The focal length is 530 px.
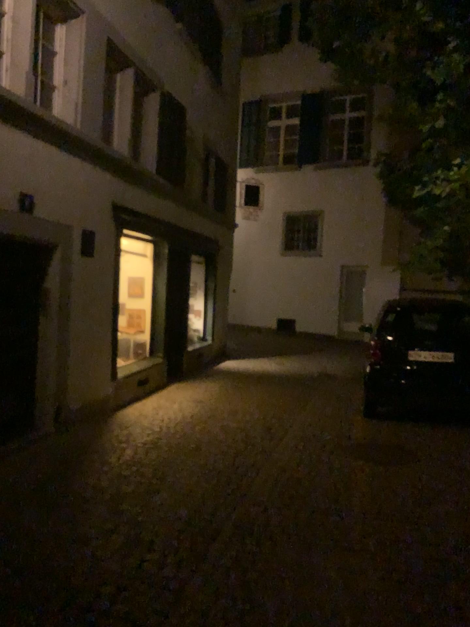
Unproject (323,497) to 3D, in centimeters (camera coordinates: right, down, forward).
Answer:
(69, 147, 407)

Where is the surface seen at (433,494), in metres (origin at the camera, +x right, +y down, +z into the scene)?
(1.56, 1.47, 4.12)

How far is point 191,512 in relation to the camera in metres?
3.72

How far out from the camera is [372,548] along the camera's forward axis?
3.26 m

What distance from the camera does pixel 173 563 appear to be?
3047 mm

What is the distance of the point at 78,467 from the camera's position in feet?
14.3

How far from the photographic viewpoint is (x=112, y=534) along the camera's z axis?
10.9 feet

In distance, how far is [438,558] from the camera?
3.15 meters

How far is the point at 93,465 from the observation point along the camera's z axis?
4441 mm

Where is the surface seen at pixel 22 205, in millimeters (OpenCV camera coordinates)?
(-1768, -841, 4398)

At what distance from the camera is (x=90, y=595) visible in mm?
2652

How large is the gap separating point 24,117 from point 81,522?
10.6 ft

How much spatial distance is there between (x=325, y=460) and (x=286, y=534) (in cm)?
156

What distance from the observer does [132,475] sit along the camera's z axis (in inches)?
170
